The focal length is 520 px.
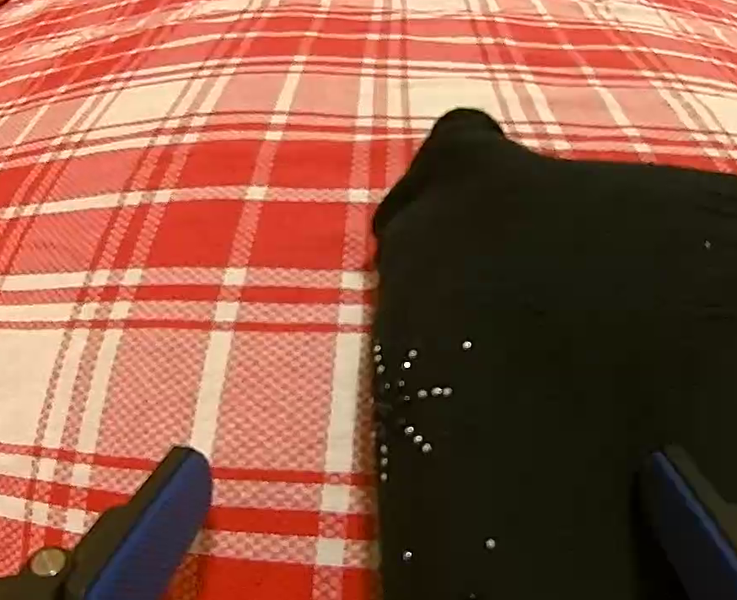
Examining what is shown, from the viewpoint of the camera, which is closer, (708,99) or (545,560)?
(545,560)

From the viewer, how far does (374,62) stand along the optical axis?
26.7 cm

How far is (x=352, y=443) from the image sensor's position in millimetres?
129

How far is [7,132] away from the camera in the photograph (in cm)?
24.9

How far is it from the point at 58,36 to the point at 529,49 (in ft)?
1.32

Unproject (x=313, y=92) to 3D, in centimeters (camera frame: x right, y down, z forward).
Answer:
(-2.9, -10.2, 24.2)

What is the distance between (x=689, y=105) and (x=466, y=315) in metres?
0.23

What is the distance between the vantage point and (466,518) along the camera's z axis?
3.92 inches

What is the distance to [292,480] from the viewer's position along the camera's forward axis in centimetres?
12.4

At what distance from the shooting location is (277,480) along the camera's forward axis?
0.12 m

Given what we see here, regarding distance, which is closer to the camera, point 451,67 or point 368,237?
point 368,237

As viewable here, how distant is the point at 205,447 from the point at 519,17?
13.64 inches

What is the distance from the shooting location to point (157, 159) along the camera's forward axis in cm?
20.7

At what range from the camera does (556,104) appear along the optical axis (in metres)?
0.24

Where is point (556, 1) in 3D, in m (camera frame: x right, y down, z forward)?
(0.147, -0.245, 0.352)

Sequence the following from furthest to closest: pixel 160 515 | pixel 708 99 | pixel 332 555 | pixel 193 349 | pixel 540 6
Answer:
pixel 540 6
pixel 708 99
pixel 193 349
pixel 332 555
pixel 160 515

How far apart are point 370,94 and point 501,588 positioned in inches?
8.70

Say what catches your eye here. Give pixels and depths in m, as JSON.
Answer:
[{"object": "red plaid bedspread", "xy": [143, 236], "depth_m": 0.177}, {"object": "black pants", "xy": [649, 405], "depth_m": 0.112}]
